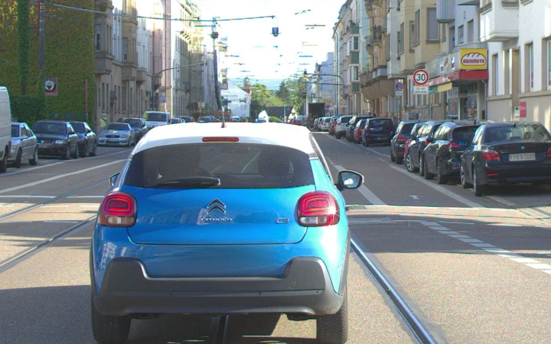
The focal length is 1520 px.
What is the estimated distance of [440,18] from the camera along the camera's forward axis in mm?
77819

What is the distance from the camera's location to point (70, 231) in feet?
69.2

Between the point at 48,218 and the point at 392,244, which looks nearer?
the point at 392,244

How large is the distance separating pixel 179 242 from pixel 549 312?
4158mm

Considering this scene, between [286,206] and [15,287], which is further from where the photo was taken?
[15,287]

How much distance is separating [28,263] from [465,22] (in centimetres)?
5753

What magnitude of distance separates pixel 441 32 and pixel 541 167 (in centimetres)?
4836

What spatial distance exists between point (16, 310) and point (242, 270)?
3.63 metres

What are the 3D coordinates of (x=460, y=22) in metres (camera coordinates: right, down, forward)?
(9.04, -7.25, 74.07)

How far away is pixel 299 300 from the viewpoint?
9.26 metres

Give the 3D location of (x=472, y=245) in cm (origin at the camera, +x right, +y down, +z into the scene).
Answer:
(244, 90, 1884)

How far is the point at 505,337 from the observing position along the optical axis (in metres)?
10.8

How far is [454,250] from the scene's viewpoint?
710 inches

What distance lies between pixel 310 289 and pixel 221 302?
543 mm

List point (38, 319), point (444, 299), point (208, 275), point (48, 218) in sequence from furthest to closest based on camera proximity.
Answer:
point (48, 218) → point (444, 299) → point (38, 319) → point (208, 275)

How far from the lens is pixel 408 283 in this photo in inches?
567

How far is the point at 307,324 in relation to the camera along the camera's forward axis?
9.29 metres

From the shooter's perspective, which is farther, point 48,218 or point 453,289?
point 48,218

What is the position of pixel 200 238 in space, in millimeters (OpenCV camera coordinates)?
(-455, 400, 9322)

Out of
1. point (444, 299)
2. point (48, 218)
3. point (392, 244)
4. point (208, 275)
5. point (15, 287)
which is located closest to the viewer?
point (208, 275)

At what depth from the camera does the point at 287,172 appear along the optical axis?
9.54 m

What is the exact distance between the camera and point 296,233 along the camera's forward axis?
30.5 ft

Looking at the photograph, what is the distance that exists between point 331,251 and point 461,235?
1129 centimetres
